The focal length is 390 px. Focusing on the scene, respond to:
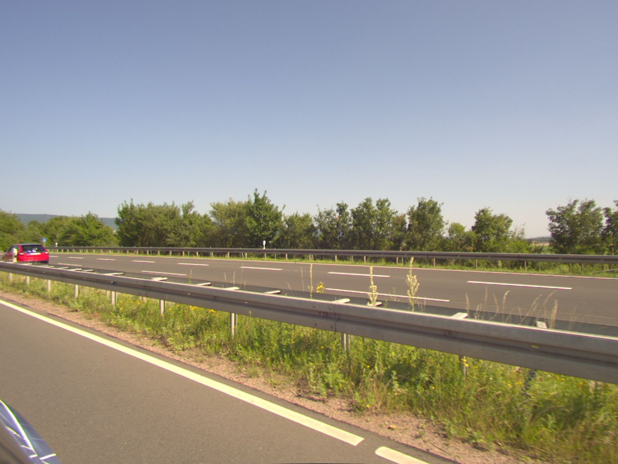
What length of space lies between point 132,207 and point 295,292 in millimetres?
42480

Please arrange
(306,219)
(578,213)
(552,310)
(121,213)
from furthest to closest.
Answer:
(121,213)
(306,219)
(578,213)
(552,310)

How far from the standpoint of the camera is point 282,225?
101ft

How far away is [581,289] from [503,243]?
12112 millimetres

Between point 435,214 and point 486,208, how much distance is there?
121 inches

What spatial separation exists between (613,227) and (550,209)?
3055 mm

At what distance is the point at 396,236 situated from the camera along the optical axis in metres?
24.2

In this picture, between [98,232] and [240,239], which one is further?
[98,232]

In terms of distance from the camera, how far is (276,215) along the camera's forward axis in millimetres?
32074

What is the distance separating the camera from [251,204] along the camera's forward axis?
32.1m

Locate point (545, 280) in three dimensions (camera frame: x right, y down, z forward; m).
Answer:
(8.21, 1.64, 13.09)

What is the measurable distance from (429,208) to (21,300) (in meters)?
20.2

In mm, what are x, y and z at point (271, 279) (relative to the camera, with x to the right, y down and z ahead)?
(-1497, 1859, 15670)

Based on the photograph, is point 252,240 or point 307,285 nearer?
point 307,285

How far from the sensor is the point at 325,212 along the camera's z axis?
28085mm

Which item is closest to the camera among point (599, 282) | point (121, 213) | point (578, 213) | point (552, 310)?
point (552, 310)

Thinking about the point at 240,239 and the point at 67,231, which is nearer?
the point at 240,239

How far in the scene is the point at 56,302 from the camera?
9.28m

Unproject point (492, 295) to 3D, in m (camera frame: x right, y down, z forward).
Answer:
(4.98, 1.67, 10.31)

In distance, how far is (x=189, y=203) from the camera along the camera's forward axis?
1627 inches

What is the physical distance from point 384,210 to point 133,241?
1372 inches

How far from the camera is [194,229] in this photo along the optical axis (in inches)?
1568

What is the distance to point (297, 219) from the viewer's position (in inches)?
1255
